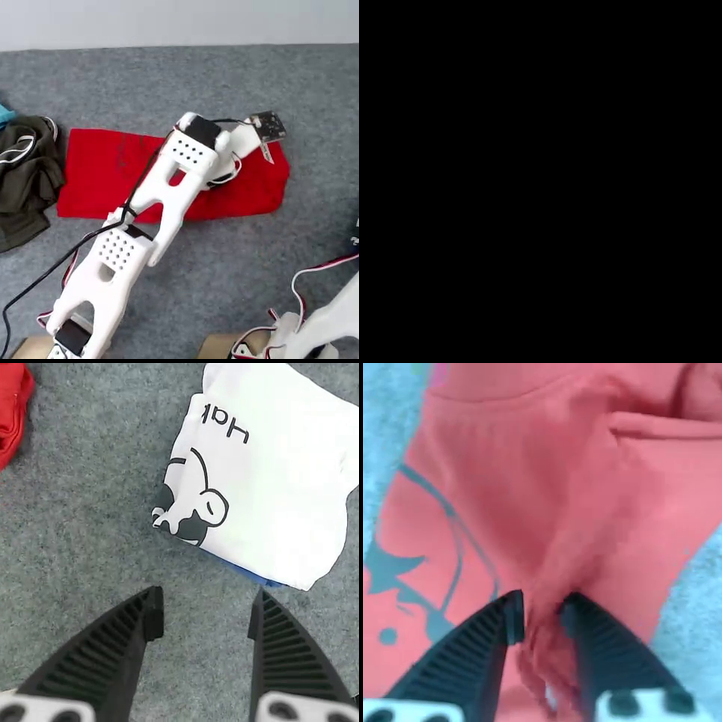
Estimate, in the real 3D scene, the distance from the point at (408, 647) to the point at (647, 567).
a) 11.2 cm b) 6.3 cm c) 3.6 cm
a
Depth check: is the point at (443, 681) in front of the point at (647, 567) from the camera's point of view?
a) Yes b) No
a
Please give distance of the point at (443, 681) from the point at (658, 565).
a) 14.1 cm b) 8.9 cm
b
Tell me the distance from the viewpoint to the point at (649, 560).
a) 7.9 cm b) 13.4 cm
b
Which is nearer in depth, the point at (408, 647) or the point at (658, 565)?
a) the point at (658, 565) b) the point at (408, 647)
a
